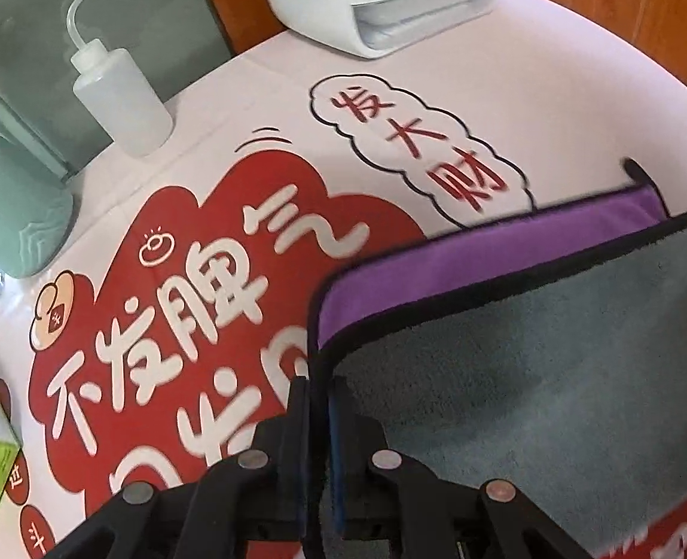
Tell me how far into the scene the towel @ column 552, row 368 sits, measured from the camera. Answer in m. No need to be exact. About 0.16 meters from the camera.
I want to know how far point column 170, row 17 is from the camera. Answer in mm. Roughly 315 millimeters.
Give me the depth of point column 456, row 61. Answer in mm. About 306 millimeters from the camera.
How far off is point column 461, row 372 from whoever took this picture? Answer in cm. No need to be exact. About 15 centimeters from the camera.
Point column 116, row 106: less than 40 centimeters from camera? yes
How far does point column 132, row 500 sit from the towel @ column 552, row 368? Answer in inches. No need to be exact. Best guess: 7 inches.
